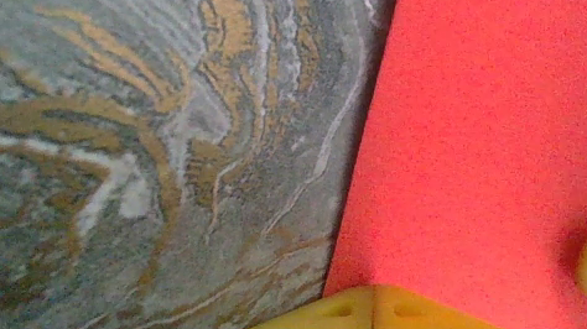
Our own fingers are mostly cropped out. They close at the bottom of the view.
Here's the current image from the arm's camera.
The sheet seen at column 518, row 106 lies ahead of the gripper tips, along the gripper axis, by 2.1 centimetres.
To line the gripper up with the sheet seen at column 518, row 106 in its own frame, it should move 3.0 centimetres right and 3.4 centimetres up.
